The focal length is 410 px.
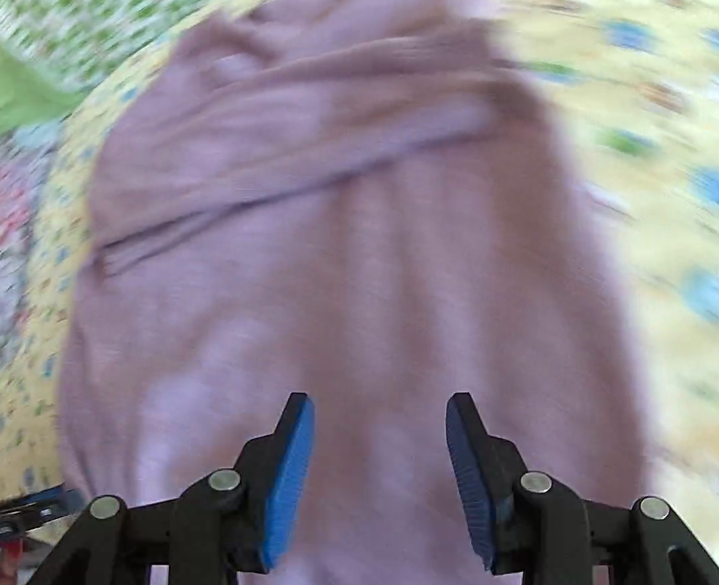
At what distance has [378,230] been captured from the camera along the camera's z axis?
0.214 m

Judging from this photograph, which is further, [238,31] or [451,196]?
[238,31]

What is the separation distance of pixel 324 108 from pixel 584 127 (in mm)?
185

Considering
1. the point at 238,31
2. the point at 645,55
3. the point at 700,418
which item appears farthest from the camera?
the point at 238,31

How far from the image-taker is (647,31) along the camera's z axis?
17.7 cm

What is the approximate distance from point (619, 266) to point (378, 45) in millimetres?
230

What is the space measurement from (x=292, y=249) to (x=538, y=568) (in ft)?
0.729

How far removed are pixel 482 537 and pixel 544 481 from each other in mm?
17

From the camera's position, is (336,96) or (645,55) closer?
(645,55)

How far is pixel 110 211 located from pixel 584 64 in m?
0.422

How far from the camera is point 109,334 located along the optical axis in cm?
31.2

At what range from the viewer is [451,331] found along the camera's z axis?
17.0 centimetres

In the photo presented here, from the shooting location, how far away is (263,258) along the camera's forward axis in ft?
0.853

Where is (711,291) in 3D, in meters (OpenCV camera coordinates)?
(0.146, -0.001, 0.125)

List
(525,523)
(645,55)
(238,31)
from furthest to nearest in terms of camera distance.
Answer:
(238,31), (645,55), (525,523)

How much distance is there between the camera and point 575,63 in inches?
7.80

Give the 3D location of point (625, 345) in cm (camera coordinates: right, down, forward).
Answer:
(10.0, 2.0, 13.0)

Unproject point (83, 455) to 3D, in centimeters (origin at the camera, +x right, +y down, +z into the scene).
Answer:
(-24.2, 14.0, 27.8)

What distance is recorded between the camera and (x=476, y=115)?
207mm

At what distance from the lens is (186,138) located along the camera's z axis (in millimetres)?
347

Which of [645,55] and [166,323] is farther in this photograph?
[166,323]

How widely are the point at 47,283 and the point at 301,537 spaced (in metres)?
0.530

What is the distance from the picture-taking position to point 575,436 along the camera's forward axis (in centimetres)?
12.7
